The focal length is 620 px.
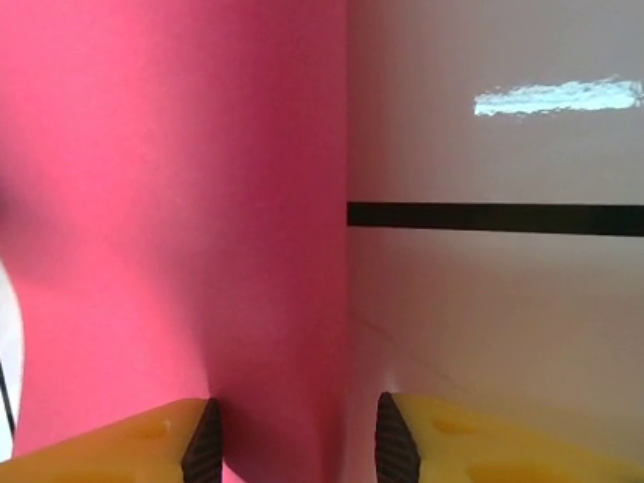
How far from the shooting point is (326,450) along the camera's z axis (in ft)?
0.349

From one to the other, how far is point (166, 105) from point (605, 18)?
61mm

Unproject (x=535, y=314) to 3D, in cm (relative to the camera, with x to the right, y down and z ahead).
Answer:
(3.0, 1.0, 8.9)

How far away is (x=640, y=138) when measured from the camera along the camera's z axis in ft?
0.247

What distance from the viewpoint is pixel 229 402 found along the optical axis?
0.107 metres

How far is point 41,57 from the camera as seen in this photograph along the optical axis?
105 mm

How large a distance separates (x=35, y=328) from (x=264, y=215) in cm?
8.1

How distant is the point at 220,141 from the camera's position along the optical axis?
92mm

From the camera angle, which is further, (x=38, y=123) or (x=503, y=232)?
(x=38, y=123)

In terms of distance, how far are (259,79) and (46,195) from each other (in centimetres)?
5.7

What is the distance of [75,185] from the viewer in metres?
0.111

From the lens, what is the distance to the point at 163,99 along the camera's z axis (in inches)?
3.66

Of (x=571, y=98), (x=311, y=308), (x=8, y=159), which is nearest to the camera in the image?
(x=571, y=98)

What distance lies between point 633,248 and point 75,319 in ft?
0.346

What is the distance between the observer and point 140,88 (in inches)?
3.71

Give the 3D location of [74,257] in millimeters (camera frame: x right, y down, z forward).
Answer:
(-50, 3, 121)

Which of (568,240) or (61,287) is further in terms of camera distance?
(61,287)

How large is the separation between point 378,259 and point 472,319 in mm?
17

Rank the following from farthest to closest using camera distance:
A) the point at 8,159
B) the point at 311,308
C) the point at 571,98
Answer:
the point at 8,159 > the point at 311,308 > the point at 571,98

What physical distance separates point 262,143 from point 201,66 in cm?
1.4

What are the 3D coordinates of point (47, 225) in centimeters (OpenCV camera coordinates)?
(-5.6, -0.3, 12.3)

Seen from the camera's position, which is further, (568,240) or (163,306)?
(163,306)

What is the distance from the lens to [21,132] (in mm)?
116
